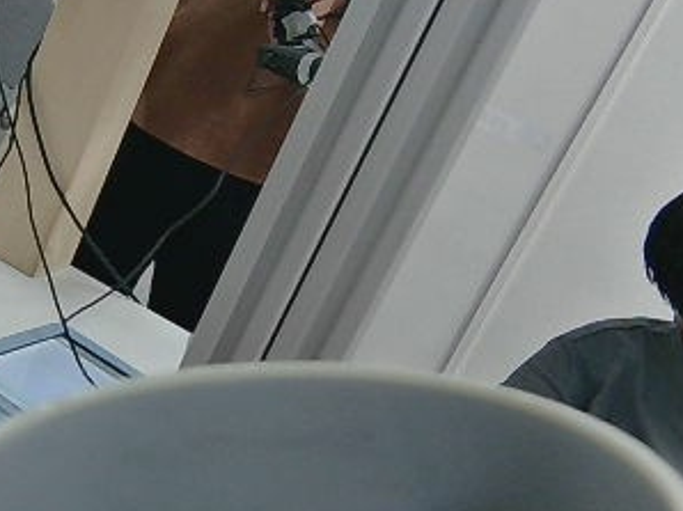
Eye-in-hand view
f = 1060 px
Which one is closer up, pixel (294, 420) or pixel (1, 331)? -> Pixel (294, 420) is in front.
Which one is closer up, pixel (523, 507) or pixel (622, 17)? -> Pixel (523, 507) is in front.
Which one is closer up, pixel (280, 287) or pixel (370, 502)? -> Pixel (370, 502) is in front.
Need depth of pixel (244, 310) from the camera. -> Estimated at 43.4 centimetres.
